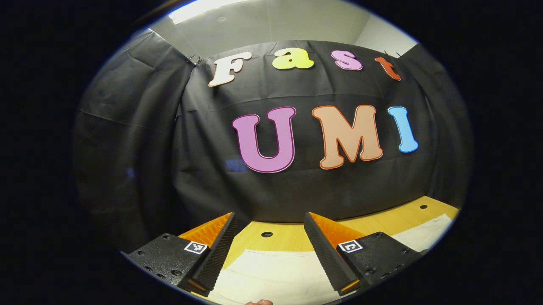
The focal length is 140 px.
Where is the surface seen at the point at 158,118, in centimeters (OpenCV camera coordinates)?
(-63.6, -23.9, 54.0)

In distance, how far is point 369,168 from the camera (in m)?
0.477

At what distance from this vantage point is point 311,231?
10.9cm

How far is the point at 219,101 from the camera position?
63.8cm

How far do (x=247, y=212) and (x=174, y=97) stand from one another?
0.892 meters

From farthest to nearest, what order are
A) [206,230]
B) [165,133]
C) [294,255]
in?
[165,133]
[294,255]
[206,230]

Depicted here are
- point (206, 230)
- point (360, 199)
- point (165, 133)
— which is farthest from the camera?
point (165, 133)

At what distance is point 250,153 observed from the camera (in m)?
0.609

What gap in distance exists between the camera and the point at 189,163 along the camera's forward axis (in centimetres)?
65.4

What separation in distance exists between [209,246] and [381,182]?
676mm

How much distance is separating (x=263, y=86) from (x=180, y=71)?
64.4 centimetres

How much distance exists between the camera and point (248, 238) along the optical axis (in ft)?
1.648

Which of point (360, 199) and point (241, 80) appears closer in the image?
point (360, 199)

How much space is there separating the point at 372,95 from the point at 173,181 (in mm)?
1222

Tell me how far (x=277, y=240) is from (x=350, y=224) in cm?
33.4

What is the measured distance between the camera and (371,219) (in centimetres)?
42.8

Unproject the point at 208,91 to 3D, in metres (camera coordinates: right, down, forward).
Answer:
(-0.367, -0.425, 0.644)

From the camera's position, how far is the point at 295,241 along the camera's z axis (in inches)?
17.18

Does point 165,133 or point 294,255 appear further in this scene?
point 165,133

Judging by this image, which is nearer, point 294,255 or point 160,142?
point 294,255

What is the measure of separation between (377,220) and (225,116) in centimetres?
92.9

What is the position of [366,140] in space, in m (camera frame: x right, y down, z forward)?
(0.410, -0.077, 0.480)

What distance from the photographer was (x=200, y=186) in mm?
654
